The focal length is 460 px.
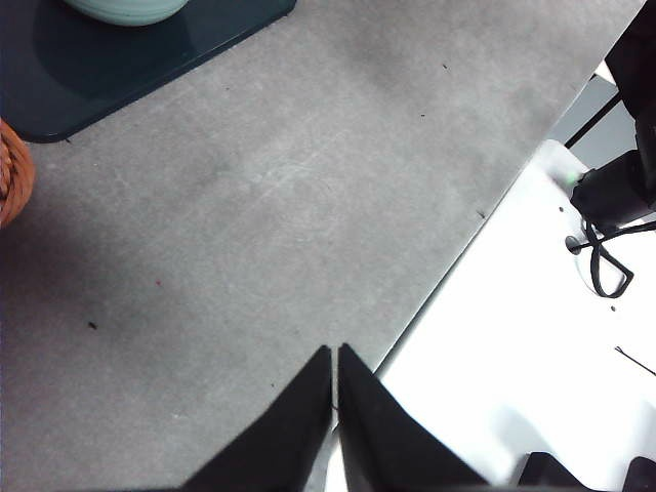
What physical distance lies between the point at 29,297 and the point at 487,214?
13.92 inches

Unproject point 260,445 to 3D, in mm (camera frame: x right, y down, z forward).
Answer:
(-12, 33, 77)

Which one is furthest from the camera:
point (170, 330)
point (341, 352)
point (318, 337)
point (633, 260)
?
point (633, 260)

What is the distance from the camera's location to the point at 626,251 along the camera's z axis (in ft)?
1.57

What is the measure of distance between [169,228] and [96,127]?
8.3 cm

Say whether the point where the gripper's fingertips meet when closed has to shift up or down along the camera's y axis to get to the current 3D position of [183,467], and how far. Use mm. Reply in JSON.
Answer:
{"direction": "down", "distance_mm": 96}

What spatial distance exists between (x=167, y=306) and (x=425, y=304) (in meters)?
0.19

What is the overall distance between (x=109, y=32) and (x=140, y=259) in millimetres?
172

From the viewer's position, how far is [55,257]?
27.5 centimetres

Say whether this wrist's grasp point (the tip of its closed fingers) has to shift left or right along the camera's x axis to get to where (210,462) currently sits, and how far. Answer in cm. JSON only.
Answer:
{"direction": "left", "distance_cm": 2.0}

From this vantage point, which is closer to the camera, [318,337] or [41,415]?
[41,415]

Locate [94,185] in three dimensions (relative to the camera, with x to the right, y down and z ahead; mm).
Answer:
(-153, -39, 298)

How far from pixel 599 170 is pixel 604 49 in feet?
0.79

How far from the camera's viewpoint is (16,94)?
0.29 meters

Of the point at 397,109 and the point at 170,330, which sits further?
the point at 397,109

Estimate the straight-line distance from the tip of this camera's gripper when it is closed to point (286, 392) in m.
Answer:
0.03

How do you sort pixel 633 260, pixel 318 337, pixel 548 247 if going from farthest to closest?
1. pixel 633 260
2. pixel 548 247
3. pixel 318 337

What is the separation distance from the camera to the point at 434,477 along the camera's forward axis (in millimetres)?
68

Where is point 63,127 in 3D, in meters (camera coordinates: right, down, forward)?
(-0.173, -0.076, 0.298)

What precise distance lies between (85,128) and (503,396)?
0.36 meters

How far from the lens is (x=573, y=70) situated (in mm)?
557

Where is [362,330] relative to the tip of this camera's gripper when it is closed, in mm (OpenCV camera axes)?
(18, 31, 214)

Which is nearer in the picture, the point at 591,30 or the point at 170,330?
the point at 170,330

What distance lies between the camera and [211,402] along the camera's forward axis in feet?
0.93

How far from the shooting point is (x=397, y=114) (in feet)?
1.39

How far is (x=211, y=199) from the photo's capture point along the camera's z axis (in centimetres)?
32.6

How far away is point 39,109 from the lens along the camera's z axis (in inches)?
11.65
